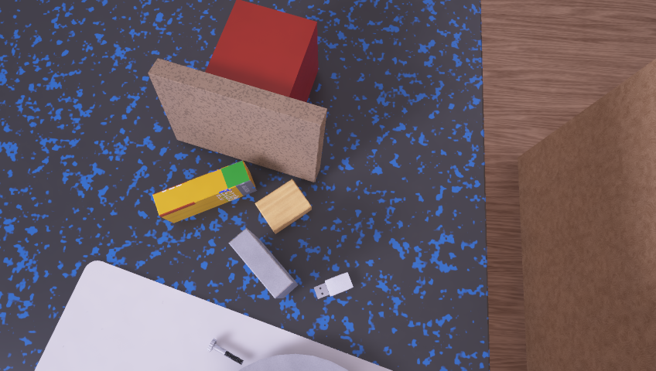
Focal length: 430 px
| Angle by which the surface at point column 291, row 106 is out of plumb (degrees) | 77° |
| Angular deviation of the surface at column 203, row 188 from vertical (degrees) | 90° |
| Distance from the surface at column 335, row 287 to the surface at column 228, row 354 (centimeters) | 11 centimetres |
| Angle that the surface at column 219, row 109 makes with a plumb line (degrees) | 13° |
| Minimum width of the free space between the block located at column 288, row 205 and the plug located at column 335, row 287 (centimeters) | 6 centimetres |
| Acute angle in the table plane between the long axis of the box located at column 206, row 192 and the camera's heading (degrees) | 66° |
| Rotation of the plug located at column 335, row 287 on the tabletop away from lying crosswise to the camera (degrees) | 21° |
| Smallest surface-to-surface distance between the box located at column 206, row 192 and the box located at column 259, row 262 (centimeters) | 5 centimetres |
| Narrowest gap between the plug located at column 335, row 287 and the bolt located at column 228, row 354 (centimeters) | 9 centimetres |
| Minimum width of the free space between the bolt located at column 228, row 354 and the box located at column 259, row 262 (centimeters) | 6 centimetres |
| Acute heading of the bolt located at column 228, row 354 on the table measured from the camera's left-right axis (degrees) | 28° |
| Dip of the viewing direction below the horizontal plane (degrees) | 76° |
